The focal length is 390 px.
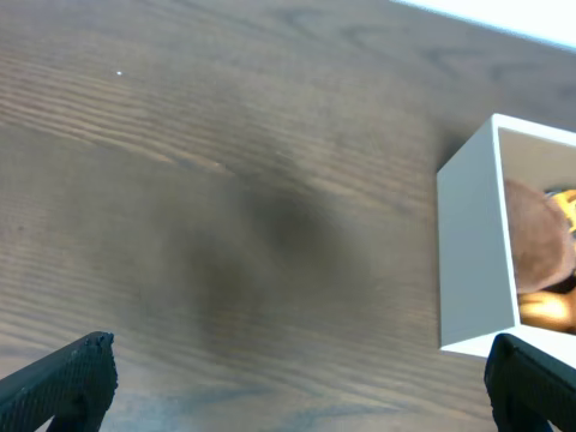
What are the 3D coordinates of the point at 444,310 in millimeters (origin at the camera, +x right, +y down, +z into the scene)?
(141, 85, 346)

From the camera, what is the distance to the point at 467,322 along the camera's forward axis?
0.999ft

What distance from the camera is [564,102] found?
511 millimetres

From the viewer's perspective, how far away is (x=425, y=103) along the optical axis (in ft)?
1.527

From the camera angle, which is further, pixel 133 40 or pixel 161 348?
pixel 133 40

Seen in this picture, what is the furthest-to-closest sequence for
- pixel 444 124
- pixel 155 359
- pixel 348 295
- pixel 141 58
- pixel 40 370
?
pixel 444 124 > pixel 141 58 > pixel 348 295 > pixel 155 359 > pixel 40 370

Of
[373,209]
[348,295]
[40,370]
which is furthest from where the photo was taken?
[373,209]

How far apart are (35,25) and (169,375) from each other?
0.393 metres

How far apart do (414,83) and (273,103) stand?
0.185 m

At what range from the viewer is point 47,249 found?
32.0 centimetres

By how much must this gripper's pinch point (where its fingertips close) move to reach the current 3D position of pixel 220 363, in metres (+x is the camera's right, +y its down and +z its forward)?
(-0.053, 0.081, 0.209)

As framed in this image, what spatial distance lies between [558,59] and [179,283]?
60.1cm

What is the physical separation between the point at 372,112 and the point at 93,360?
41.1cm

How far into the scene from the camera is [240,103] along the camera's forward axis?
1.373ft

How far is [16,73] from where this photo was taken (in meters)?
0.389

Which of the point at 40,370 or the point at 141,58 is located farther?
the point at 141,58

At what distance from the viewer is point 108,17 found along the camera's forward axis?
44.2 centimetres

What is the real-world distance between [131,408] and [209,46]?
0.374 meters

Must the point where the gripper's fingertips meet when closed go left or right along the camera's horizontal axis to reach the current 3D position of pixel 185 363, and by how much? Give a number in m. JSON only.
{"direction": "left", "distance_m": 0.080}

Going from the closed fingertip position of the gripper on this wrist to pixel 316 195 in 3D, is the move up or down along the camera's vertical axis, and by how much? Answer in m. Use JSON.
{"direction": "up", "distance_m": 0.055}

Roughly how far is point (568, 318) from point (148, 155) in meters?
0.391

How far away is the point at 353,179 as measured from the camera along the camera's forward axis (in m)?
0.400

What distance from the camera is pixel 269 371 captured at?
1.008ft

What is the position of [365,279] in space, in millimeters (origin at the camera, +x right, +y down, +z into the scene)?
(71, 57, 355)

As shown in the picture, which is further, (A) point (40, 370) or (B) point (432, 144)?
(B) point (432, 144)

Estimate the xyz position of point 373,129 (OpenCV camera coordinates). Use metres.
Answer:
(0.096, -0.097, 0.435)

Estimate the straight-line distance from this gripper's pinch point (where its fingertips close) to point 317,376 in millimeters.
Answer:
237
